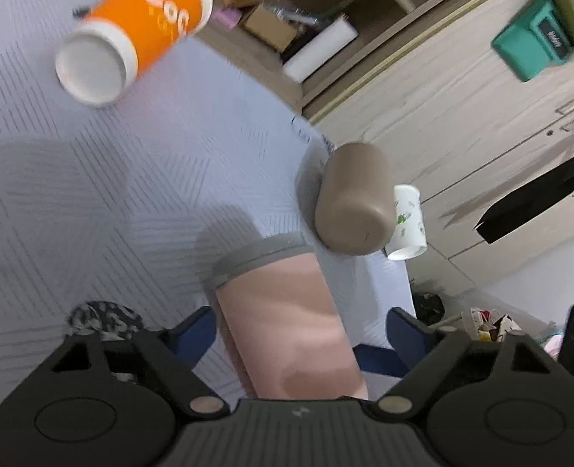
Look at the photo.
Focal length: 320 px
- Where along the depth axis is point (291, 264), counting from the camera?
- 0.157m.
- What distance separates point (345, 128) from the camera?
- 0.627m.
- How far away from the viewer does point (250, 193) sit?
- 0.253m.
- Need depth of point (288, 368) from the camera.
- 0.142m.
